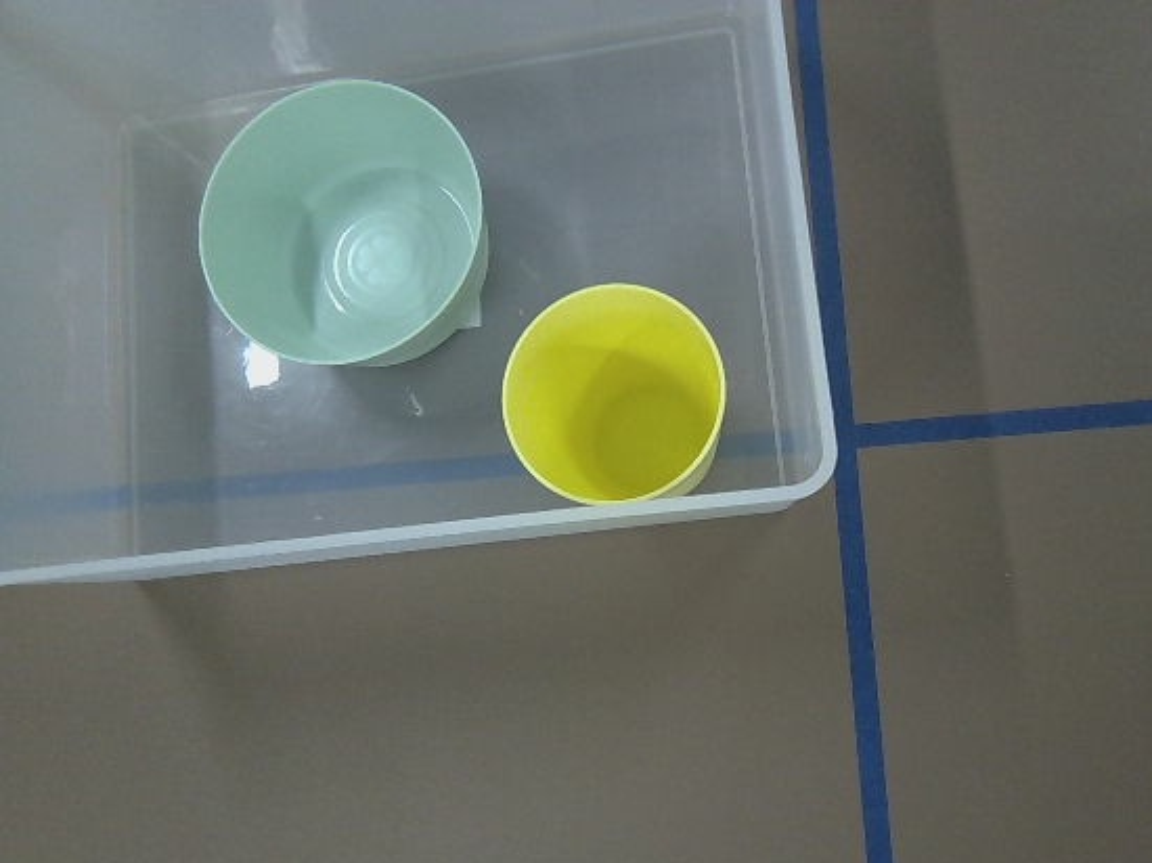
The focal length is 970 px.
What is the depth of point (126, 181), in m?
0.457
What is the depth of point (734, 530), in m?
0.402
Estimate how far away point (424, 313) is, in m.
0.429
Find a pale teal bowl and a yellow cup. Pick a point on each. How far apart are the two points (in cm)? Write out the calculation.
Pale teal bowl: pixel (342, 220), depth ≈ 43.9 cm
Yellow cup: pixel (612, 394), depth ≈ 40.9 cm
Difference across the image ≈ 14.8 cm
Depth difference = 43.9 - 40.9 = 3.0 cm
Straight-line distance = √(difference across the image² + depth difference²) = √(14.8² + 3.0²) = 15.1 cm
